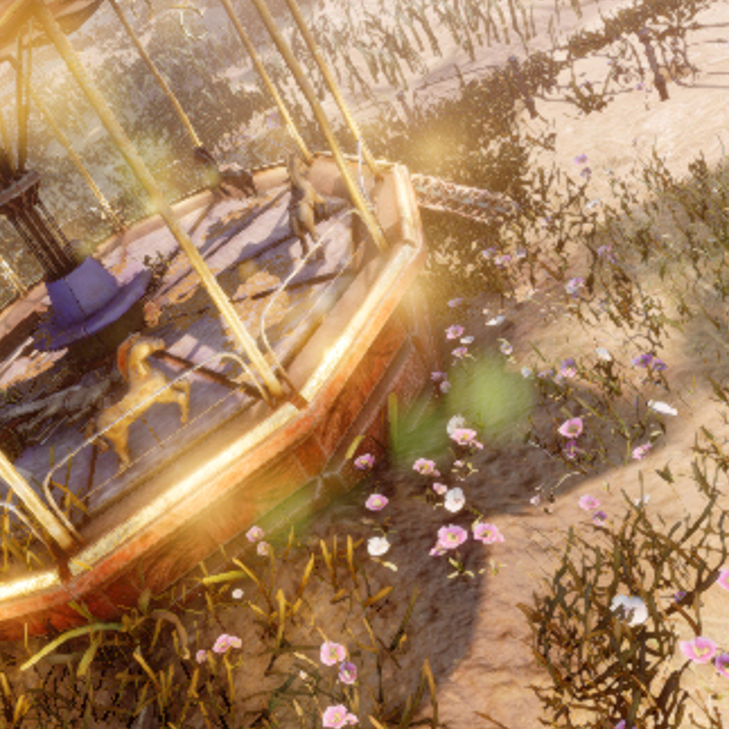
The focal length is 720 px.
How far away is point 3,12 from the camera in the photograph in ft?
11.7

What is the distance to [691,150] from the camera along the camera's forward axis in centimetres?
893

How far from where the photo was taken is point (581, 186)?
31.4ft

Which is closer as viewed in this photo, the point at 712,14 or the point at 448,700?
the point at 448,700

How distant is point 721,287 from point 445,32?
1139cm

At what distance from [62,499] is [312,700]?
2584 millimetres

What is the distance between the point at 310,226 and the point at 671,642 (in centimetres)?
451

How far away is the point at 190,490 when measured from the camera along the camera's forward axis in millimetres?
5286

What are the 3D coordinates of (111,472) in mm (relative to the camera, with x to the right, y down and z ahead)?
(-2156, 905, 6046)

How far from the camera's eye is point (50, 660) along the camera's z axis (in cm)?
554

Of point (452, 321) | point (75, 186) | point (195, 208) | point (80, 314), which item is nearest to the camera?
point (80, 314)

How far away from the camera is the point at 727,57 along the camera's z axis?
10.3 meters

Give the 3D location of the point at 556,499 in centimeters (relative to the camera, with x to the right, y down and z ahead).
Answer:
(137, 96, 607)

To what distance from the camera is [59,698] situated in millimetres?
5602

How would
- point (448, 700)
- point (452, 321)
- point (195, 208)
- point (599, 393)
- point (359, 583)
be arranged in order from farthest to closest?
1. point (195, 208)
2. point (452, 321)
3. point (599, 393)
4. point (359, 583)
5. point (448, 700)

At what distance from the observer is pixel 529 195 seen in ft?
31.5

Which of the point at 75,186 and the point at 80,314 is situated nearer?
the point at 80,314

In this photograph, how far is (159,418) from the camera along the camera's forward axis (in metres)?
6.47

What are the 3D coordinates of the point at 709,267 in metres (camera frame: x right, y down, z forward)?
(3.05, -0.96, 7.22)

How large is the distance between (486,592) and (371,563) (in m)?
0.83

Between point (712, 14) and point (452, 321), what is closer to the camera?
point (452, 321)

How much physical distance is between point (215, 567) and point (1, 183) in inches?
179

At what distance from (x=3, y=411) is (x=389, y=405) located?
182 inches
